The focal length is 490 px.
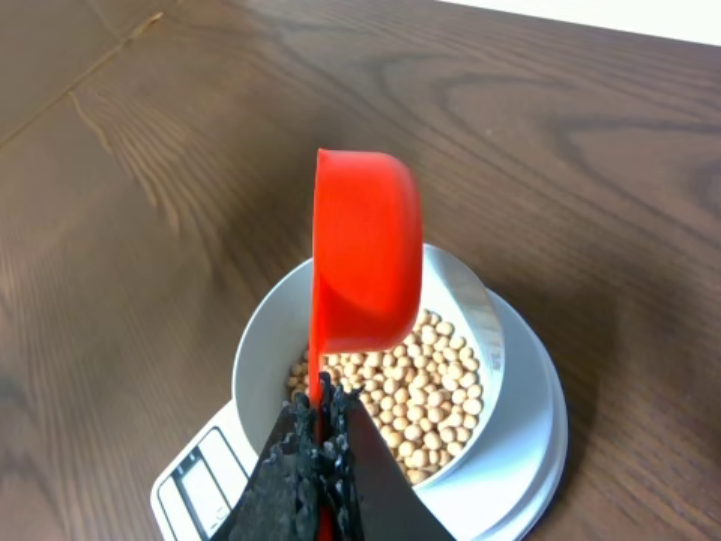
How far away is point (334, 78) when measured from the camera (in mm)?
492

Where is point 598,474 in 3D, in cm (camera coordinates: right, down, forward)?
(10.7, 9.2, 23.2)

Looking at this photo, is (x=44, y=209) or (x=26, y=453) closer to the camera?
(x=26, y=453)

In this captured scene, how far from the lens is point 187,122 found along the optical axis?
1.809ft

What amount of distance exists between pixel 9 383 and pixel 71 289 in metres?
0.099

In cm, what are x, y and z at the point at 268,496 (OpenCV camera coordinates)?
(-1.3, 3.1, 6.5)

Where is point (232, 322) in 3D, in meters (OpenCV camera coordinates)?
(-0.096, 0.039, 0.355)

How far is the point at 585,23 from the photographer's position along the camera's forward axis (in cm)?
40.7

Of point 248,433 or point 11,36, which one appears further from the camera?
point 11,36

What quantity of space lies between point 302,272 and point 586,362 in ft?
0.498

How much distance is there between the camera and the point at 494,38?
1.434ft

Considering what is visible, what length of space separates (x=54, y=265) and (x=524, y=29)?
0.507 metres

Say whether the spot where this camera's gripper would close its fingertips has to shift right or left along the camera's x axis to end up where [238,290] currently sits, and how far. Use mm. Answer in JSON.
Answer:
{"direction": "left", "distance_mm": 85}

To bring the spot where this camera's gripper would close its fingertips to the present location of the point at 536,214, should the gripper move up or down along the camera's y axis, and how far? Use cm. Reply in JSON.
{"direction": "up", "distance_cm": 7.0}

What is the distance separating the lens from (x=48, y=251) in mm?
502

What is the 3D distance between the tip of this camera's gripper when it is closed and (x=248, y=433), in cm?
12.3

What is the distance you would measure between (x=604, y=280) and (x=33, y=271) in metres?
0.528

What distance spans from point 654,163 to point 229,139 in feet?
1.218

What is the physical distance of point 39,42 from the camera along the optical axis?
0.703 metres

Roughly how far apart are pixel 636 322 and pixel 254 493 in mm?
251

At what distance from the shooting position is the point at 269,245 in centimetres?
38.7

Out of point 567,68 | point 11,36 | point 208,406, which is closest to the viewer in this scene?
point 208,406

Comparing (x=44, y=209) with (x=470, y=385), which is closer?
(x=470, y=385)

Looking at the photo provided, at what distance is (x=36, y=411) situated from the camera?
0.372 m

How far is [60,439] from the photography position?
0.346 m

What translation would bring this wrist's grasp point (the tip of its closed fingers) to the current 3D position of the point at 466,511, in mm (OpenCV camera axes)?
(53, 65, 111)

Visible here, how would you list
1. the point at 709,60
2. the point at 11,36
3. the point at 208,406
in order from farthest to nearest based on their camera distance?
the point at 11,36, the point at 709,60, the point at 208,406
